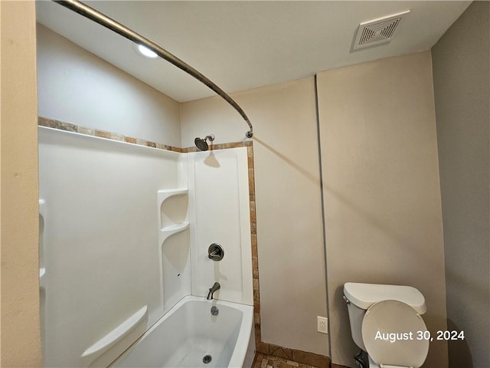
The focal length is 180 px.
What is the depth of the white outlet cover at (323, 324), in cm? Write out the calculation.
Edges: (322, 316), (322, 333)
Physical size ≈ 12.8 cm
Size in the image = 333 - 316 = 17 px
Depth = focal length * physical size / size in the image = 180 * 12.8 / 17 = 135.5 cm
